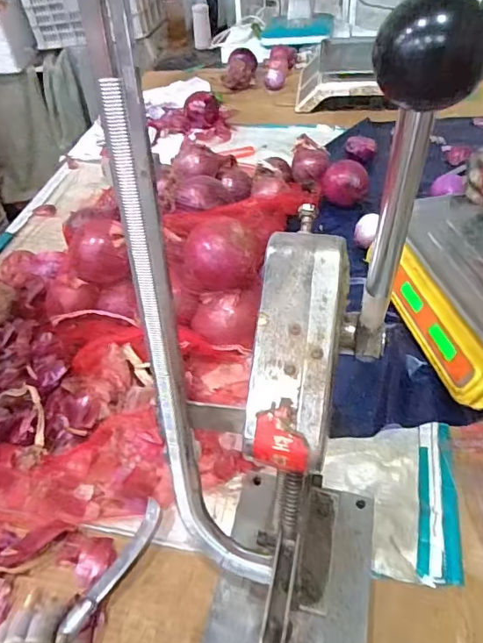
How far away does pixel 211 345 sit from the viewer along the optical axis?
720 millimetres

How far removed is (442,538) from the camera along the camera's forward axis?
1.821ft

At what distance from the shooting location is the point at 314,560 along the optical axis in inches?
20.99

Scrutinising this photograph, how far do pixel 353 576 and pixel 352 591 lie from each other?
0.54 inches

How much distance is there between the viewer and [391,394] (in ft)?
2.214

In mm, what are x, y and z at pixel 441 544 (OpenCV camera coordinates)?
(205, 226, 550)

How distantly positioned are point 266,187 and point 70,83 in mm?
1187

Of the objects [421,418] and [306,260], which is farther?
[421,418]

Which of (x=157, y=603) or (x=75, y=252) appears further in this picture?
(x=75, y=252)

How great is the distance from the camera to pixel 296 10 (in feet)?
4.676

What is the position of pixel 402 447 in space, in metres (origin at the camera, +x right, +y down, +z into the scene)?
(0.196, 0.151, 0.635)

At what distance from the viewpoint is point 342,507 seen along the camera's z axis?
1.897ft

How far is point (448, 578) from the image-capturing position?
52.9cm

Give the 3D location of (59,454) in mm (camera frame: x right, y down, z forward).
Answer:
(-221, 159, 610)

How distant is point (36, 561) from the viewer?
1.787 feet

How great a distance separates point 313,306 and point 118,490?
1.192ft

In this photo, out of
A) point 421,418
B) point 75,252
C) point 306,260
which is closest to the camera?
point 306,260

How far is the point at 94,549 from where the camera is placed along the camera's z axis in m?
0.557

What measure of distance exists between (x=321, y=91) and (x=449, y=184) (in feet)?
1.533

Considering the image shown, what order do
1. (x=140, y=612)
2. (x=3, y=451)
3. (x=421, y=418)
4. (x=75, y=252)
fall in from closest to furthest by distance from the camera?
(x=140, y=612)
(x=3, y=451)
(x=421, y=418)
(x=75, y=252)

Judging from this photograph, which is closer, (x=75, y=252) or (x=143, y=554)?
(x=143, y=554)

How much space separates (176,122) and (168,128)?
3.1 cm

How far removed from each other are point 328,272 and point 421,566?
35.4 cm
